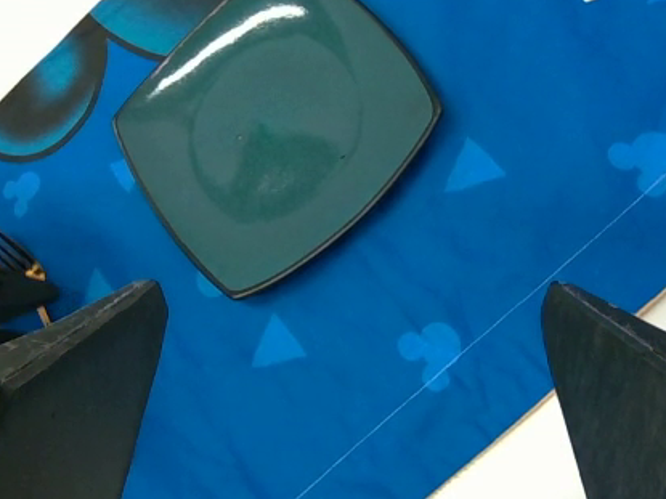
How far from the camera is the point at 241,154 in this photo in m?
0.40

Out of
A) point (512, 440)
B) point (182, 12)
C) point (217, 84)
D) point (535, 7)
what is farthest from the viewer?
point (182, 12)

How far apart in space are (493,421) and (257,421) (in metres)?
0.14

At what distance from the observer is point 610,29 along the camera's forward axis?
0.34 meters

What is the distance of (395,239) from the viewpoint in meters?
0.37

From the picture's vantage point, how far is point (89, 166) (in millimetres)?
460

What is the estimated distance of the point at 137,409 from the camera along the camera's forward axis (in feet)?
0.45

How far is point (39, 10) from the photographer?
0.51m

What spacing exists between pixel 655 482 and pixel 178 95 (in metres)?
0.39

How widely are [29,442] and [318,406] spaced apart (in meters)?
0.28

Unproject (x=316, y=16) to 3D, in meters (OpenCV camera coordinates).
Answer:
(-0.010, -0.149, 0.395)

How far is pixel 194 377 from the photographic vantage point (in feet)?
1.30

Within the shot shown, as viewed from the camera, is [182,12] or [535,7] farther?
[182,12]

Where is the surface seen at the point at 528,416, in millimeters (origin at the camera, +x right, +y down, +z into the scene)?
(101, 85, 328)

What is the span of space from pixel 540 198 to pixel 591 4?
119 millimetres

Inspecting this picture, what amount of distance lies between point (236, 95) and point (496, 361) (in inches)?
9.09

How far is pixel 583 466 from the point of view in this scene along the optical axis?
0.406ft

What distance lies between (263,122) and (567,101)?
184 mm

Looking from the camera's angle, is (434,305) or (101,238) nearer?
(434,305)

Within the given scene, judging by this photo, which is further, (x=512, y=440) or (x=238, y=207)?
(x=238, y=207)

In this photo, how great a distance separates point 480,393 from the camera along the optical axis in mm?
337

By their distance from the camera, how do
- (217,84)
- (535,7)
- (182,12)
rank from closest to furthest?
(535,7), (217,84), (182,12)

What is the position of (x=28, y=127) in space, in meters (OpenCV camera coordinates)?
(-0.236, -0.095, 0.488)
